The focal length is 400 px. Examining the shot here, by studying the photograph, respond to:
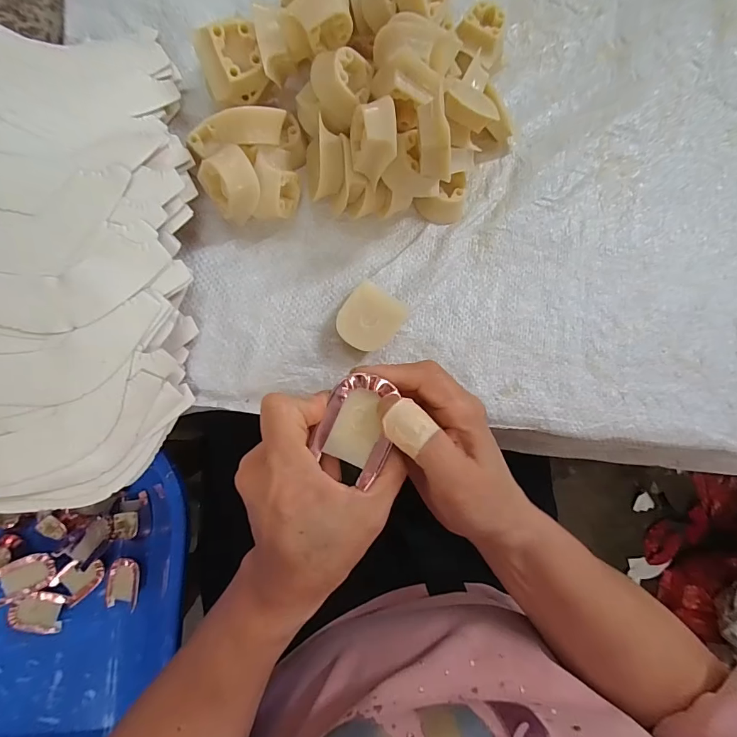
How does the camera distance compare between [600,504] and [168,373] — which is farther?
[600,504]

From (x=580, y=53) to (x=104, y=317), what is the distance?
16.96 inches

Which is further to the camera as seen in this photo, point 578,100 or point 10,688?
point 10,688

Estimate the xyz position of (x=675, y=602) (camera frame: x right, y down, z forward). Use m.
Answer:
(0.776, 0.593, 1.015)

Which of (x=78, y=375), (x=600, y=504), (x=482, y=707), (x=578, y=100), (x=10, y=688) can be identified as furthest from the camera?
(x=600, y=504)

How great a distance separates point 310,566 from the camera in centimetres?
19.4

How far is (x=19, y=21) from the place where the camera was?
28.9cm

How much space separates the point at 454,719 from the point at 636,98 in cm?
46.4

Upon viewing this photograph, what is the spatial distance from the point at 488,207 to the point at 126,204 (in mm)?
249

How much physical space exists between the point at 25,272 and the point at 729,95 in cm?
56.5

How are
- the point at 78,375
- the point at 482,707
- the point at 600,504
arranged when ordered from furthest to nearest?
the point at 600,504 > the point at 78,375 > the point at 482,707

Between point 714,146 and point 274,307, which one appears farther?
point 714,146

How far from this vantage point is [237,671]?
208mm

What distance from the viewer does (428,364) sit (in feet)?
0.706

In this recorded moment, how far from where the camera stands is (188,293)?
0.269m

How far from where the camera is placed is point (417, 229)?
0.992ft

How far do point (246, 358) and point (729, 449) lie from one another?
0.369m

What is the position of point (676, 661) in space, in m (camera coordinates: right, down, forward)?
(0.182, 0.173, 0.237)

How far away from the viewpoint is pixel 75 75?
0.829 ft

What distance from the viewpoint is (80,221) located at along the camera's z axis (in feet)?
0.754

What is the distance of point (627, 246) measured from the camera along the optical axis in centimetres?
32.5

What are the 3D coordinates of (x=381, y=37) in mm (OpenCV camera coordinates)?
(8, -198, 240)

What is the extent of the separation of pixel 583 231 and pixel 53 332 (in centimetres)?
37.5
